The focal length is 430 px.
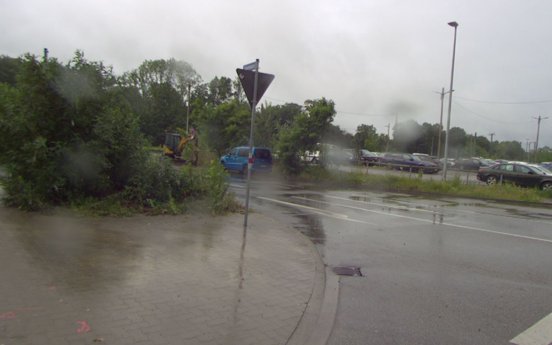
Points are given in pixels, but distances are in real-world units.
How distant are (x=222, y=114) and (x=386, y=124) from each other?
49.3 metres

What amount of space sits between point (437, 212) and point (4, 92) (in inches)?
459

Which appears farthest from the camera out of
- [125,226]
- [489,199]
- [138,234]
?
[489,199]

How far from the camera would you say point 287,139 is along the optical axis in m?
27.4

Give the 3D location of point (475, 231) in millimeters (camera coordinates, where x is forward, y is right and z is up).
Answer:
(9741, 4592, -1302)

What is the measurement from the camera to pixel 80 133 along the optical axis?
885 cm

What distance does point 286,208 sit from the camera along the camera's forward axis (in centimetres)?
1201

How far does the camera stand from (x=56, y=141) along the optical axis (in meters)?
8.81

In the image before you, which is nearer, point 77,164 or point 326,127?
point 77,164

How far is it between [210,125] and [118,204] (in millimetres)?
23829

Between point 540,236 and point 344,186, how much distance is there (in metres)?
15.1

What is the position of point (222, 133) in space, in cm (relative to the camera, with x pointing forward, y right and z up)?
(3330, -413, 292)

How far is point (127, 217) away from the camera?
8.31 metres

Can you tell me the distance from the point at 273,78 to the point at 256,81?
1.31 ft

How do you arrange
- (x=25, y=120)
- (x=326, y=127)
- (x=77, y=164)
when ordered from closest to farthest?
(x=25, y=120)
(x=77, y=164)
(x=326, y=127)

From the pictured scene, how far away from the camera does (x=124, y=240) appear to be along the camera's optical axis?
251 inches

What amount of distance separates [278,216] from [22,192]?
5.43 m

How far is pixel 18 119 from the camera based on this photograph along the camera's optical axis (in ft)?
25.2

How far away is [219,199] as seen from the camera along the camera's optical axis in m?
10.7

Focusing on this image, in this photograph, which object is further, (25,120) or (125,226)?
(25,120)

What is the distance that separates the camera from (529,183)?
75.6 feet

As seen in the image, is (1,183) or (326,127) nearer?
(1,183)

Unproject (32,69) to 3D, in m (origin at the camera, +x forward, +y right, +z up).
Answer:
(8.31, -4.75, 1.93)
